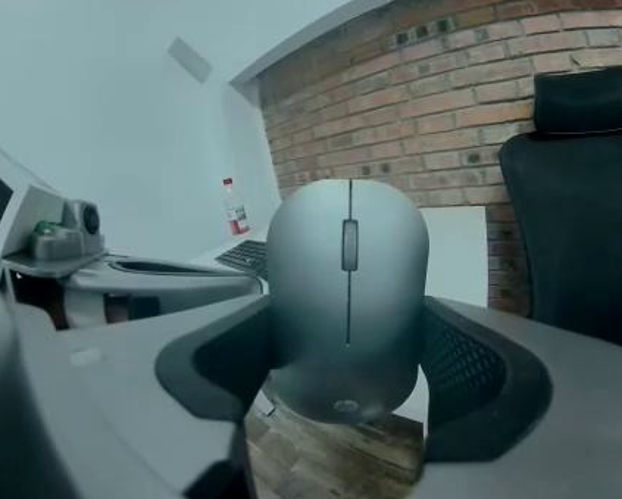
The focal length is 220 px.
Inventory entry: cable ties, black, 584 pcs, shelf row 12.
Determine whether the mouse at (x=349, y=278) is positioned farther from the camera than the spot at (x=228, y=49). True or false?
False
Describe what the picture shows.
A gripper holds a grey computer mouse in front of a white desk with a keyboard and a bottle, with a brick wall and a black chair behind.
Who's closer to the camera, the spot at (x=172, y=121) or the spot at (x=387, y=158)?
spot at (x=387, y=158)
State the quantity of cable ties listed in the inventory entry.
The entry lists 584 pcs of cable ties.
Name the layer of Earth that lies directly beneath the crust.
The mantle
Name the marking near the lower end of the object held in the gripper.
A round HP logo
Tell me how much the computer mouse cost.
The photo can't show what the mouse cost, so I can't tell.
